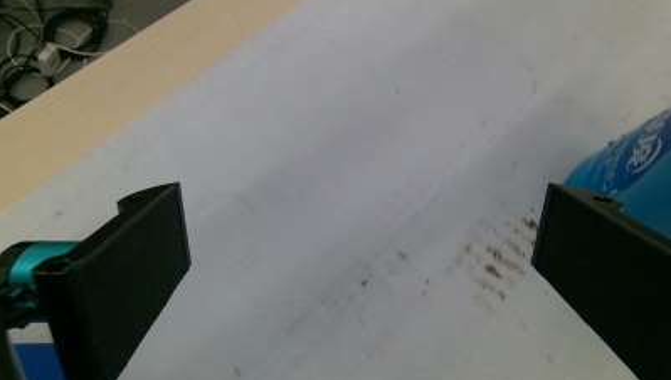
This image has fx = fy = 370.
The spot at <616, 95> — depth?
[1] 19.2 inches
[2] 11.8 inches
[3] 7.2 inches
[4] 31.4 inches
2
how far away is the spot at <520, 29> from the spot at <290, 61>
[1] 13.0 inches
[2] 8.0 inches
2
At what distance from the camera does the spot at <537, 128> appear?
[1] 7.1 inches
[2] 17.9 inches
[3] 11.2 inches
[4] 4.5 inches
3
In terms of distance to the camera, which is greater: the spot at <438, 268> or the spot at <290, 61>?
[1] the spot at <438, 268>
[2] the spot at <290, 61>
2
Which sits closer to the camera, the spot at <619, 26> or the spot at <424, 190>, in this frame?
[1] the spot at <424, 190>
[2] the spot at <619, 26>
1
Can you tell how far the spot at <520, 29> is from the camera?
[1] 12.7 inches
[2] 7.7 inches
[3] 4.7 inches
1
